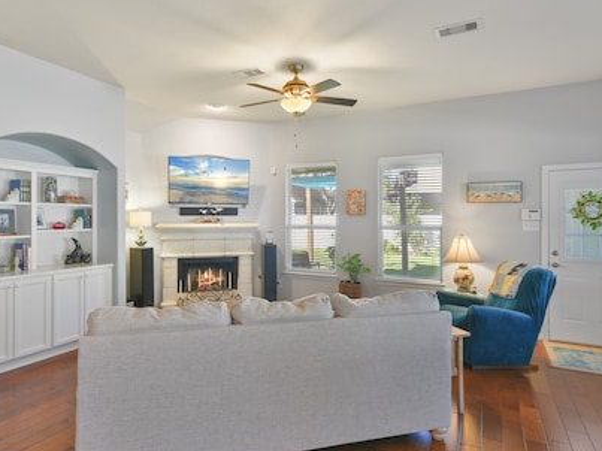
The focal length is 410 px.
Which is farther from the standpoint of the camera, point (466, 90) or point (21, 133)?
point (466, 90)

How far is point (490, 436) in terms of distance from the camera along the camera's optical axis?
2.73m

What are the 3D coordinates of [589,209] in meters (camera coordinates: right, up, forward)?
(3.13, 0.18, 4.60)

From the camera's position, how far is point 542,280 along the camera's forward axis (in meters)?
3.84

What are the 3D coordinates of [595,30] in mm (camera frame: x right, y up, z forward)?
(2320, 1548, 3281)

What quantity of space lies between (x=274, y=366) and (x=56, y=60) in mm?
3483

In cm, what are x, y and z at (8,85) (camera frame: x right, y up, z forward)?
(-259, 124, 344)

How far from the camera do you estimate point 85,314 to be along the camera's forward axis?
4.24 m

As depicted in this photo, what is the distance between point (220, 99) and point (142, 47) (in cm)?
162

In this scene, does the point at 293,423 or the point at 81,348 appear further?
the point at 293,423

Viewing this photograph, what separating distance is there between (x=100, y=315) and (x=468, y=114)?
4750mm

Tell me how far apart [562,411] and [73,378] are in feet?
12.8

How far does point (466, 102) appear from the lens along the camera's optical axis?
5.15m

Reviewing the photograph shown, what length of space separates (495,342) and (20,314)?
431 centimetres

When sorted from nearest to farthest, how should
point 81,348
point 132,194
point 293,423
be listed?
1. point 81,348
2. point 293,423
3. point 132,194

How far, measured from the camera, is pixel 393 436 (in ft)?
8.69

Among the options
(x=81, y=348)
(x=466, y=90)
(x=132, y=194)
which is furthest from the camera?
(x=132, y=194)

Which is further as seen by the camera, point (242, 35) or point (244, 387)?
point (242, 35)

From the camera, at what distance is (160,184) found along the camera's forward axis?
19.6 ft

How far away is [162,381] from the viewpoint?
2.09 meters

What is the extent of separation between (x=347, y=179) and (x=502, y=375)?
3.14 metres

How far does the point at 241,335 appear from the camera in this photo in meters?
2.23

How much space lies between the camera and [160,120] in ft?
18.9
